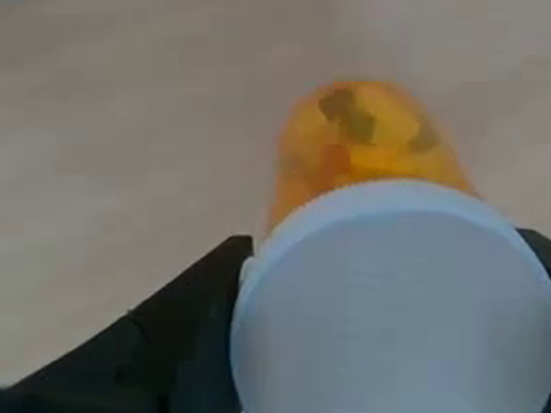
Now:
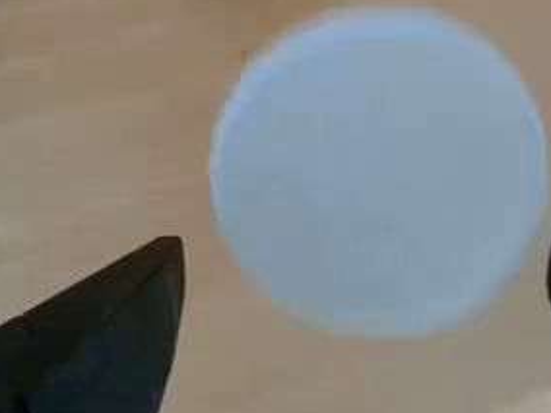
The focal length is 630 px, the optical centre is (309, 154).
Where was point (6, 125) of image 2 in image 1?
[76, 110]
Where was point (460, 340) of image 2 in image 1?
hidden
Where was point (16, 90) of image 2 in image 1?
[84, 76]
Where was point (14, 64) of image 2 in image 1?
[80, 52]
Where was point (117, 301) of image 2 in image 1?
on the gripper
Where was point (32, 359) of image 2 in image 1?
on the gripper
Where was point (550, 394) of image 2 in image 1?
out of view
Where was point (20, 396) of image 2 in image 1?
on the gripper
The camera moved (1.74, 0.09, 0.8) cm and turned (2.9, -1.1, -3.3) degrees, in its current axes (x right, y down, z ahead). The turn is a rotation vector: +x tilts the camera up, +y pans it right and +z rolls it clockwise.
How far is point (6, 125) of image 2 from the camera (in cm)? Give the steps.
In image 1: (76, 110)
Lens distortion: small
Without the rotation = (76, 110) rotated by (-2.9, 1.1, 3.3) degrees = (92, 129)
Disparity in x = 92 − 6 = 86 px
Pixels from centre = 92 − 309 = -217 px
Depth = (focal length × move right − pixels from centre × move ahead) / disparity = (630 × 1.74 − (-217) × 0.8) / 86 = (1096.2 − (-173.6)) / 86 = 1269.8 / 86 = 14.8 cm
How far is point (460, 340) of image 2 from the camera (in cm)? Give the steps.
In image 1: hidden, so can't triangulate
Depth ≈ 15.9 cm
